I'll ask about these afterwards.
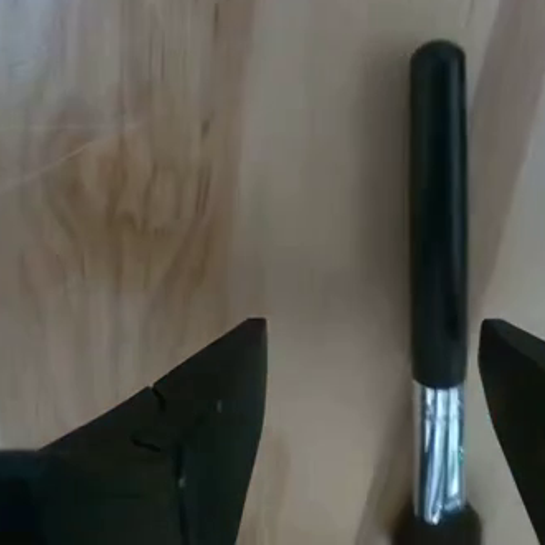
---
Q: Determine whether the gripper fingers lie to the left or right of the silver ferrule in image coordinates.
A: left
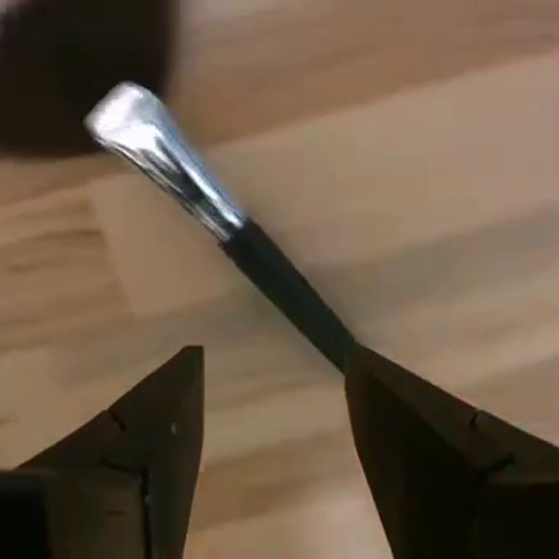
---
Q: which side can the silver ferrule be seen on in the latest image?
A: left
